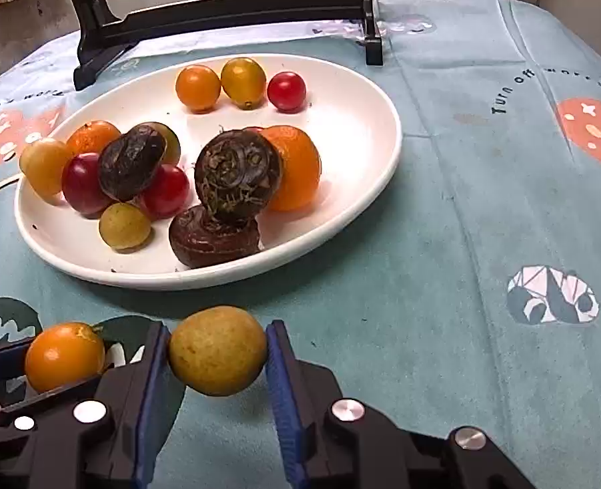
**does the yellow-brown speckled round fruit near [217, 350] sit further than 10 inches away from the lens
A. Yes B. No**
B. No

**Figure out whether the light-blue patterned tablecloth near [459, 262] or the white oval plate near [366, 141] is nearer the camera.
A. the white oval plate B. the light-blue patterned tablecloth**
B. the light-blue patterned tablecloth

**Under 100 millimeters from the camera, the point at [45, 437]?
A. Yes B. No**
A. Yes

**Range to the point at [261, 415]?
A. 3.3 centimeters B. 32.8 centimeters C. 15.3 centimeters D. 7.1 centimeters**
C. 15.3 centimeters

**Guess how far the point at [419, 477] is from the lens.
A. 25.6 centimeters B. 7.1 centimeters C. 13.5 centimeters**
B. 7.1 centimeters

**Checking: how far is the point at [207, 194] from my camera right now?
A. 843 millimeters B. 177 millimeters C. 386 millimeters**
B. 177 millimeters

